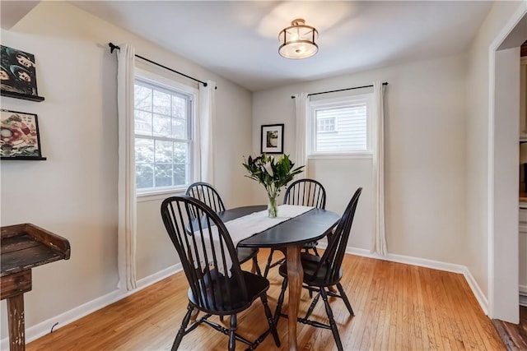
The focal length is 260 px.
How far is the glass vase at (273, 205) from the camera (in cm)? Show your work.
Endpoints: (272, 192), (272, 217)
True span ≈ 20.8 cm
Span in pixels = 217 - 192 = 25 px
Depth = focal length × true span / span in pixels = 260 × 20.8 / 25 = 216.3 cm
